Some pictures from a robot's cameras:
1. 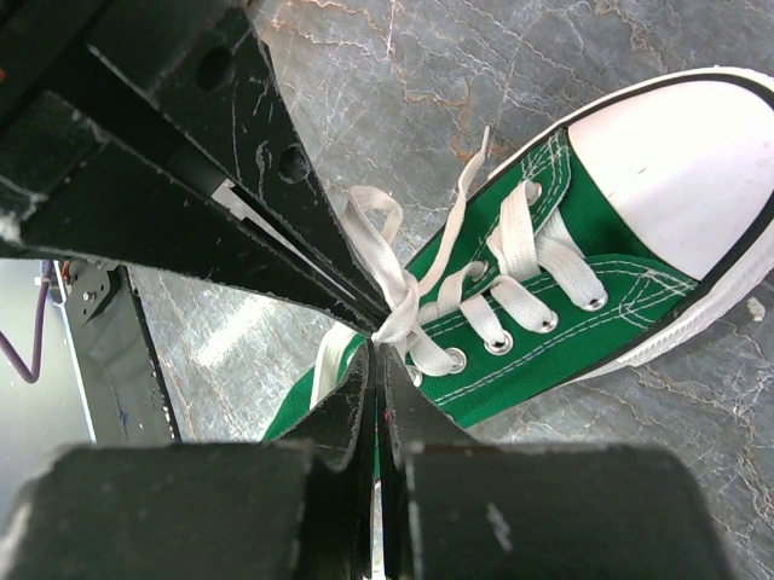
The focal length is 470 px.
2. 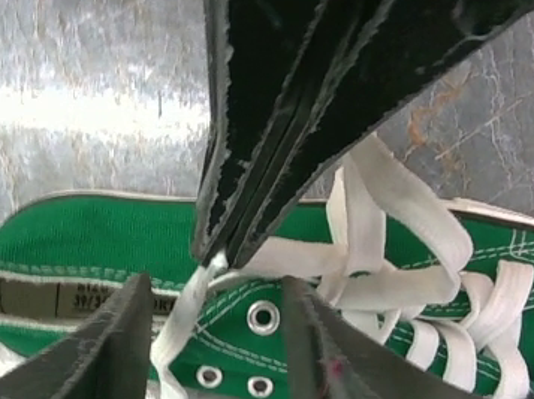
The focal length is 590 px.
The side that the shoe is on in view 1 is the right.
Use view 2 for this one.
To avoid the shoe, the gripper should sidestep left.
